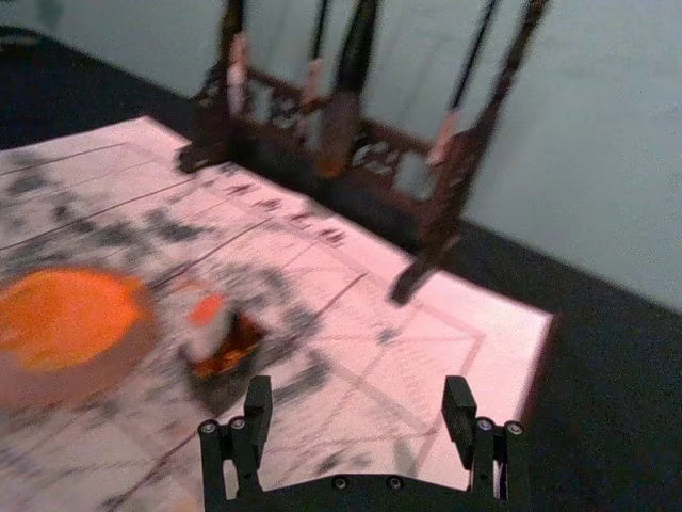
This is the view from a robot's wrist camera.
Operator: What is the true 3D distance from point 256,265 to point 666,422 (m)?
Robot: about 0.302 m
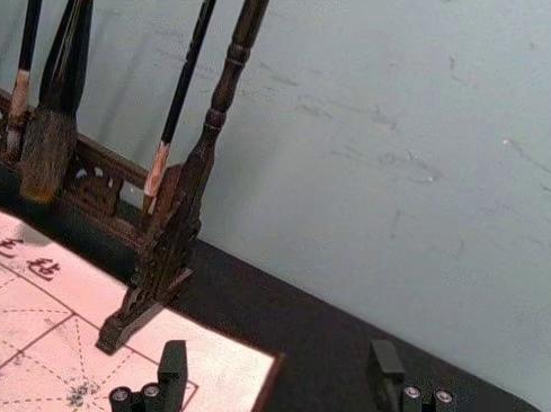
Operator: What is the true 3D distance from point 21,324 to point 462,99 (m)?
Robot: about 0.364 m
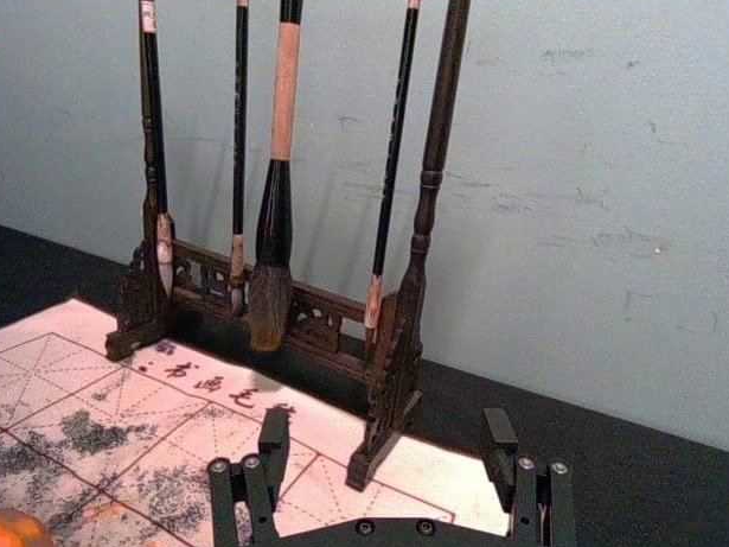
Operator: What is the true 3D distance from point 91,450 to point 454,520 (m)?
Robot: about 0.247 m
